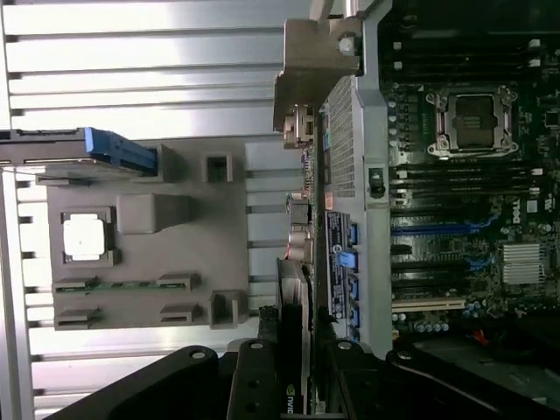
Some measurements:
(1) Point <339, 276> is how far from point <480, 63>, in metres? Digits only.
Solution: 0.278
(2) How far back from the lens is point <368, 124>, in metres? Digits only.
Solution: 0.222
(3) Going by depth from the camera, is point <285, 315> the nearer one relative to point <297, 15>?
Solution: Yes
